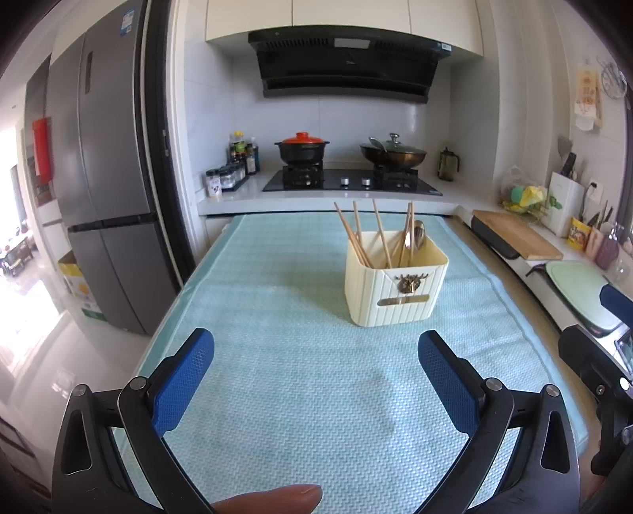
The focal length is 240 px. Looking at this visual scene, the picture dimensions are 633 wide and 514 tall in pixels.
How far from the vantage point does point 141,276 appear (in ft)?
3.21

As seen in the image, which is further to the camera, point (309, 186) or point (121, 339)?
point (121, 339)

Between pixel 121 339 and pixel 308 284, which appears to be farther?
pixel 121 339

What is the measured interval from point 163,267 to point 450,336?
108.1 cm

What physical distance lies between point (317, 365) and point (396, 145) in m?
0.98

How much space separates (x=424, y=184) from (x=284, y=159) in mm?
661

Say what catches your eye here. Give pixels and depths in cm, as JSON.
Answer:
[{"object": "mat", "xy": [301, 395], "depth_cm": 30.6}]

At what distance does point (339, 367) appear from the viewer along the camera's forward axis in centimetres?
34.7

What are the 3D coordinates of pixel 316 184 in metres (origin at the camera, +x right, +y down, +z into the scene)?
(0.009, -0.321, 0.989)

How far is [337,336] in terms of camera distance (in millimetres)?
403

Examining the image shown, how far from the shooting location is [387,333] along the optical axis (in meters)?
0.40

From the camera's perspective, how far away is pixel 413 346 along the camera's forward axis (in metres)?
0.37

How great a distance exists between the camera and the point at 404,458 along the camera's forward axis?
8.35 inches

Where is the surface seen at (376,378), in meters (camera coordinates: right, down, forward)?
(0.092, 0.172, 0.323)

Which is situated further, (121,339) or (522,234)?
(121,339)

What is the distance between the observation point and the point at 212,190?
885mm

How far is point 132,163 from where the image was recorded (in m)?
0.70

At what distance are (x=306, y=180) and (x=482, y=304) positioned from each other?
33.13 inches
